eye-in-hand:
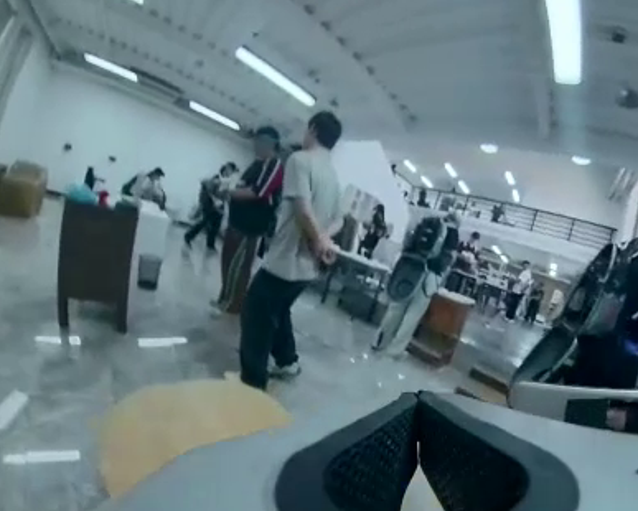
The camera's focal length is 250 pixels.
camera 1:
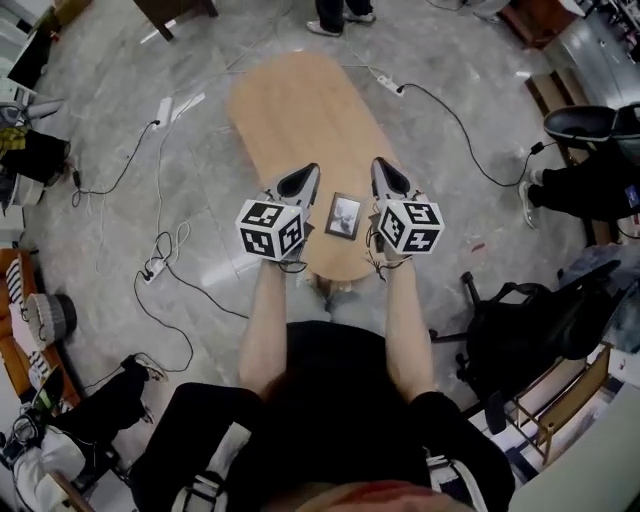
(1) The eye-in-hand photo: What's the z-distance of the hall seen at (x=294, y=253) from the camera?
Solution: 1.26 m, roughly.
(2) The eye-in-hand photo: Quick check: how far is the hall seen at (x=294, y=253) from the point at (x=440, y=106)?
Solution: Roughly 2.77 m in a straight line.
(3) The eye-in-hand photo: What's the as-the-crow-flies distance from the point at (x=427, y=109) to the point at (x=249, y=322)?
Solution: My estimate is 3.22 m.
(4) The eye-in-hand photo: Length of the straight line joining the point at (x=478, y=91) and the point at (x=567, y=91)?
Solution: It's about 0.93 m.
